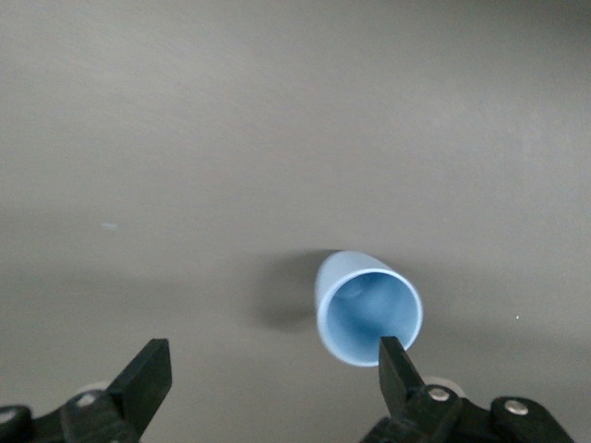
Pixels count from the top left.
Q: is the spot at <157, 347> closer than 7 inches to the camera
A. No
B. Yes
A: B
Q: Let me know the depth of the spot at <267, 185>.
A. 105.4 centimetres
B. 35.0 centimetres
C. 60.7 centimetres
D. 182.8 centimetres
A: B
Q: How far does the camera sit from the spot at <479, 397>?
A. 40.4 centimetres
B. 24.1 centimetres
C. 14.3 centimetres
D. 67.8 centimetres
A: A
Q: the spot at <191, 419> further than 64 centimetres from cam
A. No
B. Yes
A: A
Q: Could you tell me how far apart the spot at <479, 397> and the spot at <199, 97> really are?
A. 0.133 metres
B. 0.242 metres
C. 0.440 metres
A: C
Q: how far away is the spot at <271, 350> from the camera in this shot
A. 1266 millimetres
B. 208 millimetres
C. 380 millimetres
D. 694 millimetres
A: C
